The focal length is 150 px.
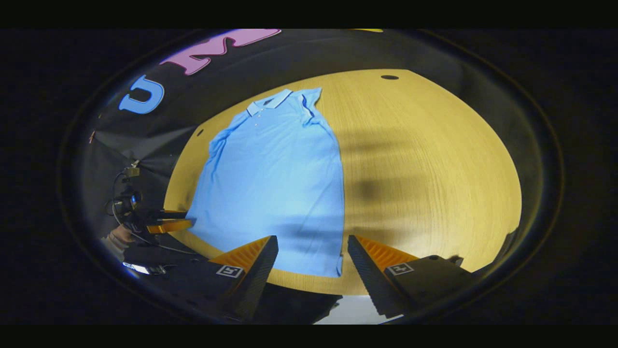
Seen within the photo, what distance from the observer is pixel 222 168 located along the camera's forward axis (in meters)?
0.339

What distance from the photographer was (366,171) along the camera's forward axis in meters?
0.219

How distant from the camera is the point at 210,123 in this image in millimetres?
563

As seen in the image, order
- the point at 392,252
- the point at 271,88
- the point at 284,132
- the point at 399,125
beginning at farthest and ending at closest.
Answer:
the point at 271,88 → the point at 284,132 → the point at 399,125 → the point at 392,252

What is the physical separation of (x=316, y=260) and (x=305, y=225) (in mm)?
66

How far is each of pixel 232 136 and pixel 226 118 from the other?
8.50 inches

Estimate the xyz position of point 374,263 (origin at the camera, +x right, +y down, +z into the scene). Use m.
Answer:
(0.046, 0.062, 0.080)

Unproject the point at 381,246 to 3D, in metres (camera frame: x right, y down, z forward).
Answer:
(0.065, 0.061, 0.108)

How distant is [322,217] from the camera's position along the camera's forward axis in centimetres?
21.6

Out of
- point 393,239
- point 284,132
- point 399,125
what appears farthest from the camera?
point 284,132

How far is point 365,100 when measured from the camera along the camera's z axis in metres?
0.268

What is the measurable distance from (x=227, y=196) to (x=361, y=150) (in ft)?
0.979

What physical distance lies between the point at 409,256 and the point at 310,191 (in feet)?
0.604

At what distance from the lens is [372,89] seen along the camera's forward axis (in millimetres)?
276

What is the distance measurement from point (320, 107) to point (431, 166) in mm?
285

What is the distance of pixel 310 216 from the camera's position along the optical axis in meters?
0.222

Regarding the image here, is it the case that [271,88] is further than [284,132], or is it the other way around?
[271,88]

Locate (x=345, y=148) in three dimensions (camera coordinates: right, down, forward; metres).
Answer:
(0.063, -0.073, 0.244)

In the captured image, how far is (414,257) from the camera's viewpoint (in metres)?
0.073

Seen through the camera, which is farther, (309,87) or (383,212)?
(309,87)

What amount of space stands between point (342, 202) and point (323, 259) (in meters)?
0.103

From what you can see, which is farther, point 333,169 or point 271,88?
point 271,88

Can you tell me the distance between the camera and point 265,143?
31.4 centimetres
